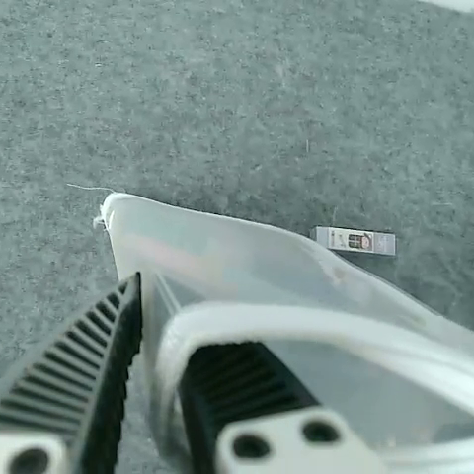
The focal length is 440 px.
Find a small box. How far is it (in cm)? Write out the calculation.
Location: (332, 237)
Endpoints: (310, 236), (395, 244)
Size in pixels = √((395 - 310)² + (244 - 236)²) = 85 px
Actual size ≈ 7.0 cm
Depth = focal length · actual size / size in pixels = 440 · 7.0 / 85 = 36.2 cm
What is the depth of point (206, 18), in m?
0.410
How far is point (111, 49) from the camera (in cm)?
39.4
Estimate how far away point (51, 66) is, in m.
0.386
